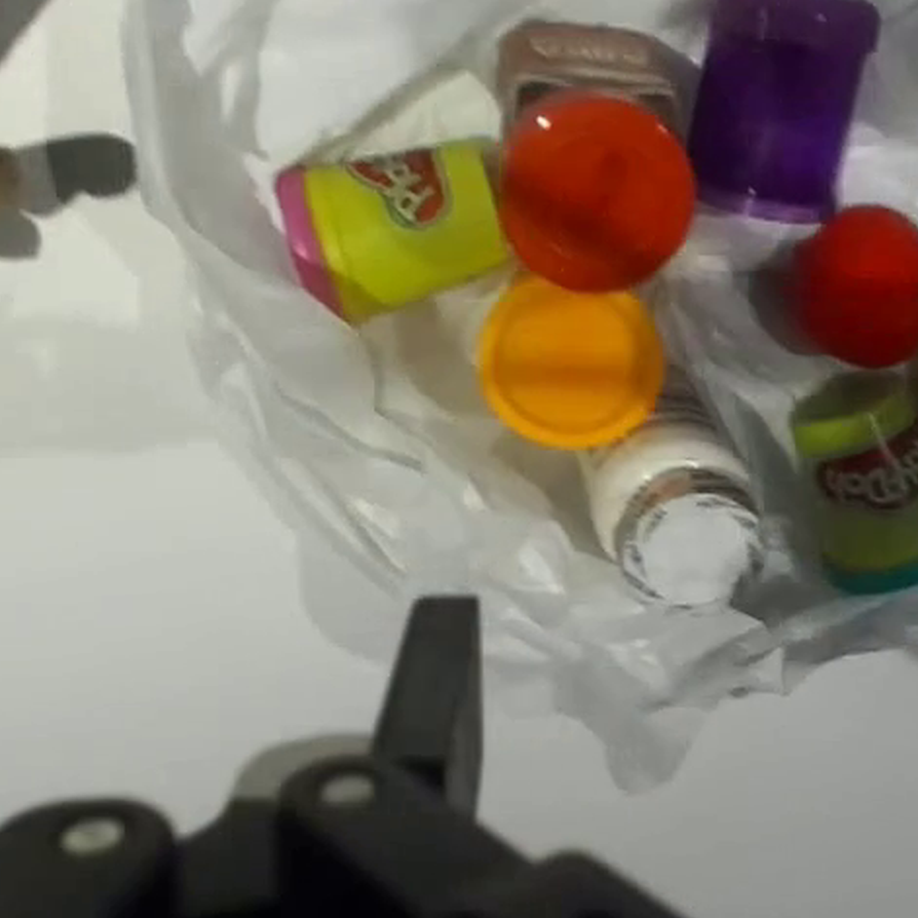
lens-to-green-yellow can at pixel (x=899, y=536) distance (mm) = 431
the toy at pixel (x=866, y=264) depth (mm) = 403
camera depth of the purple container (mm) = 374
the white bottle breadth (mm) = 45
